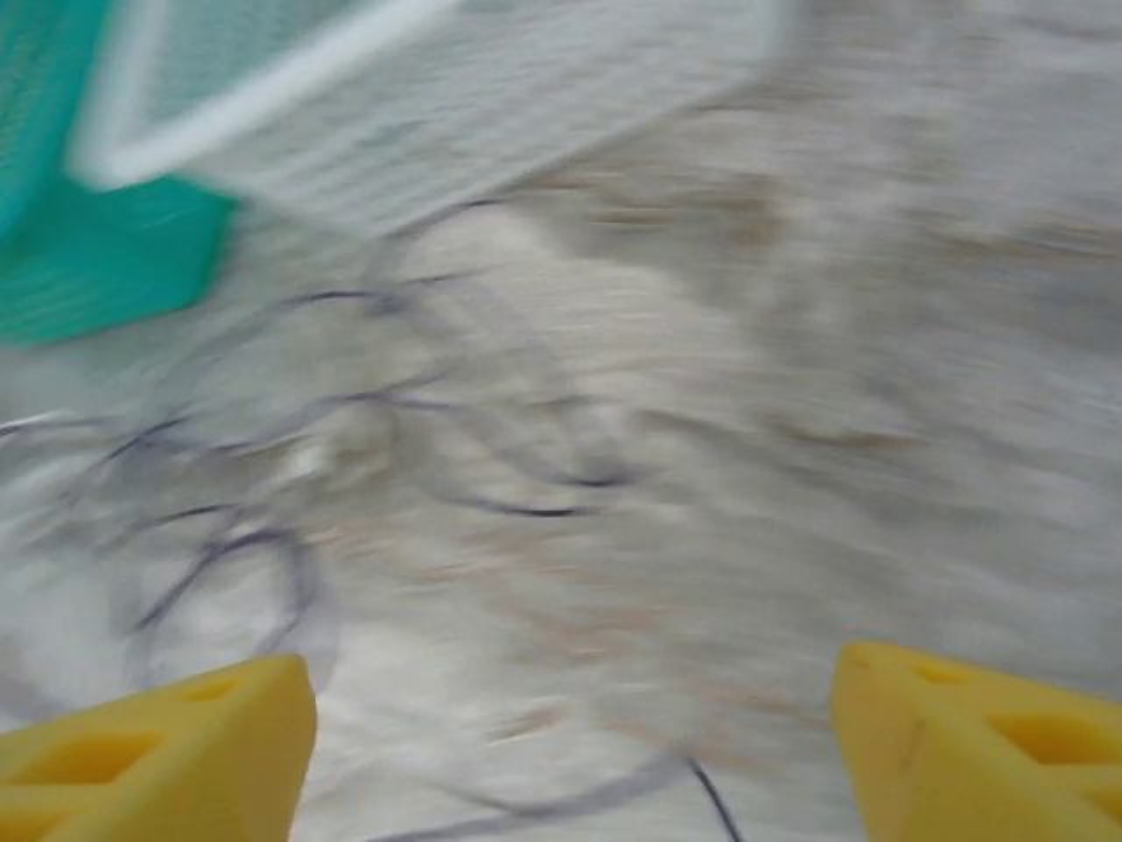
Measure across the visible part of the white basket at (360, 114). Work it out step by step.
Physical size ≈ 20.7 cm
Edge pixels: (85, 117), (661, 117)
Size in pixels = 661 − 85 = 576 px
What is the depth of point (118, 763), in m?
0.072
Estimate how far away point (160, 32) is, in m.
0.264
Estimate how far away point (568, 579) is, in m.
0.209
